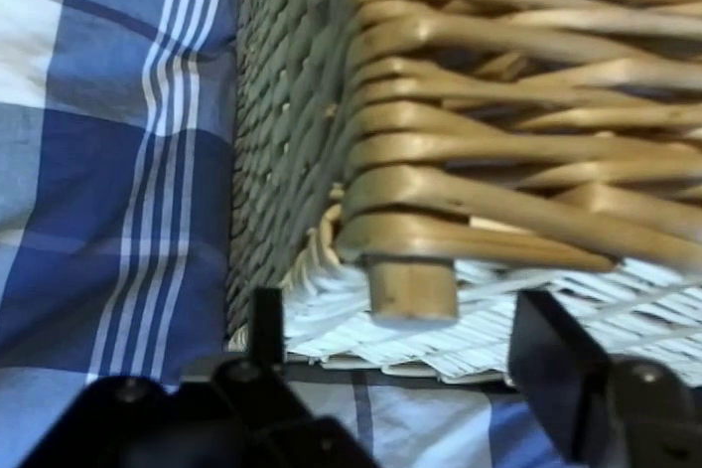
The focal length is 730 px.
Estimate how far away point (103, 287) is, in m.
0.401
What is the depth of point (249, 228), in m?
0.363
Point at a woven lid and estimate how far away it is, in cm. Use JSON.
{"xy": [617, 88], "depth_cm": 15.8}
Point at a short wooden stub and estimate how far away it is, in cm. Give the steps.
Location: (413, 291)
Opposite edges: (370, 294), (456, 294)
Span in pixels = 456 − 370 = 86 px
True span ≈ 1.7 cm
Distance = focal length × true span / span in pixels = 730 × 1.7 / 86 = 14.4 cm
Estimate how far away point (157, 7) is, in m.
0.453
